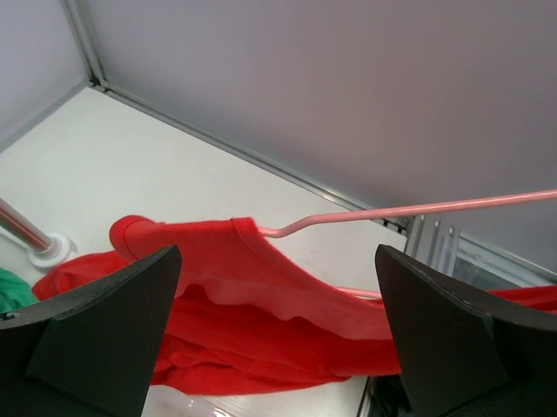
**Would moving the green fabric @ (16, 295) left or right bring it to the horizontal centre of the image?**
right

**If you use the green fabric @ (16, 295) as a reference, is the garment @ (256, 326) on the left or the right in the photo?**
right

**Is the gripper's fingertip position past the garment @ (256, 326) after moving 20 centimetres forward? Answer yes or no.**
yes

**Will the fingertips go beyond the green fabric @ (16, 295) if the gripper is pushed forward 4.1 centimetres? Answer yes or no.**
no

